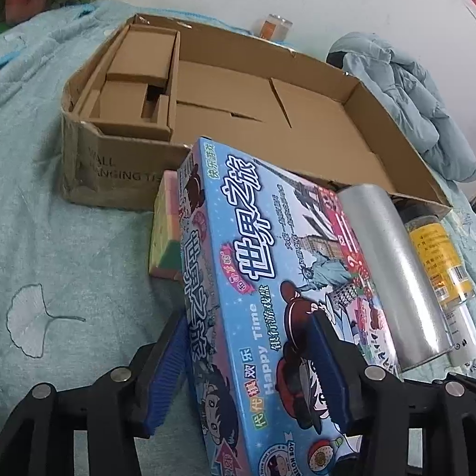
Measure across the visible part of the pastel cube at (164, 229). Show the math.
Actual size ≈ 7.8 cm
Endpoints: (163, 175), (165, 278)
Apparent size = √((165 - 163)² + (278 - 175)²) = 103 px
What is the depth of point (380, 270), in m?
0.221
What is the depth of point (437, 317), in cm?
19.2
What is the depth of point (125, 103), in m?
0.266
